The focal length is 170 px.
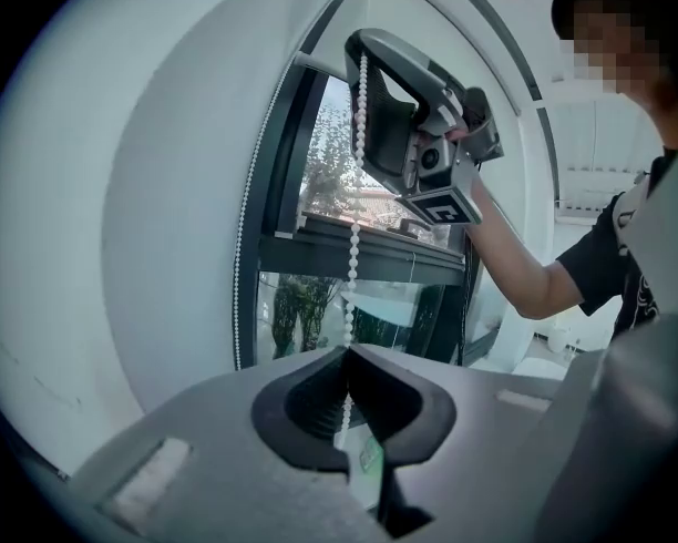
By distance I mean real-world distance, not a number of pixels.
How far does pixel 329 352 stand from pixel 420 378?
0.051 m

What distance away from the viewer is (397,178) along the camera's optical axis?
0.120 meters

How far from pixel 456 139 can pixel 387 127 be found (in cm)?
5.4

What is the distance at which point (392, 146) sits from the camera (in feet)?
0.358

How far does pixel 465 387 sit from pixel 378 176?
0.148m

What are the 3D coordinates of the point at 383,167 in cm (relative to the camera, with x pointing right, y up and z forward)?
(3.5, 8.1, 11.4)

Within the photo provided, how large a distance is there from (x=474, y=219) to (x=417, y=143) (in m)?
0.080

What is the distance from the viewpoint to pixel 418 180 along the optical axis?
0.374ft

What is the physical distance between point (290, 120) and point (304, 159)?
0.267 ft

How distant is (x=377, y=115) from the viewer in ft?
0.328

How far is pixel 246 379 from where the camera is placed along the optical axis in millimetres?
60

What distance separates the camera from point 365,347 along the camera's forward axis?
0.096 meters

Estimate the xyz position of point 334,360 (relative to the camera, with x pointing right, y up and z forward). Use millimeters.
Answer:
(-3, -49, 86)

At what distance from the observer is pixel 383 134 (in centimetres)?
10.5

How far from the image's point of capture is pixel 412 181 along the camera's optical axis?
12.0cm

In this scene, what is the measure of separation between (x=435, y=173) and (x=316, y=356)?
0.468 ft

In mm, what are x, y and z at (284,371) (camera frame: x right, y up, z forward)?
(-26, -47, 70)

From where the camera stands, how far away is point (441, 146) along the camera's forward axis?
3.49 inches
